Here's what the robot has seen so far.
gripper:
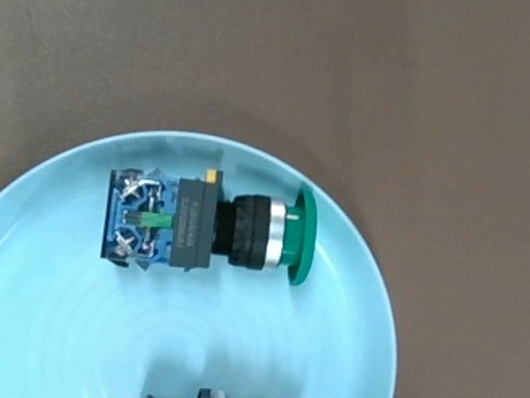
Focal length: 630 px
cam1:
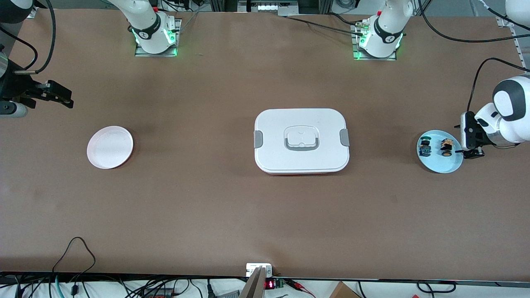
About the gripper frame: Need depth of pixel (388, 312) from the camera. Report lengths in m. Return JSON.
{"answer_m": 0.26}
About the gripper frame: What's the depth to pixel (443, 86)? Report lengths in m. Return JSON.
{"answer_m": 0.28}
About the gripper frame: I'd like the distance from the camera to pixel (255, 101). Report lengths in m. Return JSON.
{"answer_m": 0.26}
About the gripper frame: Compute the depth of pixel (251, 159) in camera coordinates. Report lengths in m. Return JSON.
{"answer_m": 0.25}
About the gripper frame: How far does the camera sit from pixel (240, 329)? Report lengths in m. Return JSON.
{"answer_m": 0.26}
